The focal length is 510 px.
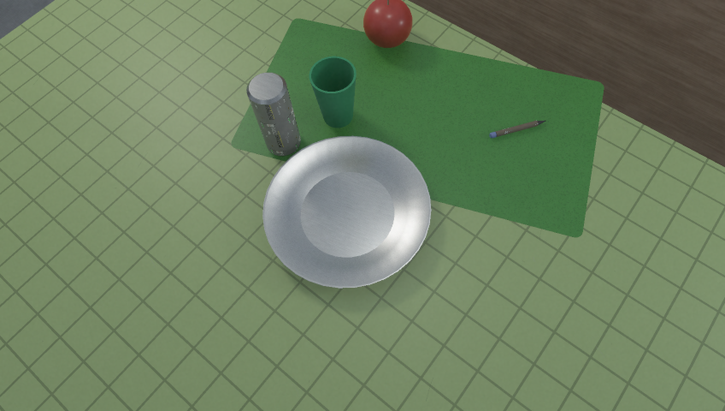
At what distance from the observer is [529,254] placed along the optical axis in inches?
27.37

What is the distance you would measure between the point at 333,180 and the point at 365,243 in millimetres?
111

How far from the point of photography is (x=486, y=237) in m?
0.709

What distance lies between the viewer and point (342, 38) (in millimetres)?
879

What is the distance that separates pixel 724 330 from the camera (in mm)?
642

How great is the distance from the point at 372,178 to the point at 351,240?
101 millimetres

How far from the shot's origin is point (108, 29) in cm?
91.0

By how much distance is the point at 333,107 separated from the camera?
0.741 metres

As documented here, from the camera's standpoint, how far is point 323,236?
0.714m

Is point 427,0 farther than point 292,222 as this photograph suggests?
Yes

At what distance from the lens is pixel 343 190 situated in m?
0.745

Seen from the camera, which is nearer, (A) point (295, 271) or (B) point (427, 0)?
(A) point (295, 271)

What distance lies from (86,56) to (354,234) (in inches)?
22.62

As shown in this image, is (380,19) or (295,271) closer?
(295,271)

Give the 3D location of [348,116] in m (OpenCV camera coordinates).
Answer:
(-0.021, -0.135, 0.778)

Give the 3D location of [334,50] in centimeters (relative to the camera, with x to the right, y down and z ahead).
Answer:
(-4.7, -26.2, 86.8)

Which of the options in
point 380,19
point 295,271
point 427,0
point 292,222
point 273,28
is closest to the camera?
point 295,271

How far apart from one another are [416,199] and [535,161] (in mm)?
192

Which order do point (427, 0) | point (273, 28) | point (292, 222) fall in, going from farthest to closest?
point (427, 0)
point (273, 28)
point (292, 222)

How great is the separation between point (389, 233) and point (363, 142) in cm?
14.3

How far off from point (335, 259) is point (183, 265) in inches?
8.28

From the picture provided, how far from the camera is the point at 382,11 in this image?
804mm

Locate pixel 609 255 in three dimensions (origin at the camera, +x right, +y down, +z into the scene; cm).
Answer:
(33.1, 6.7, 69.0)
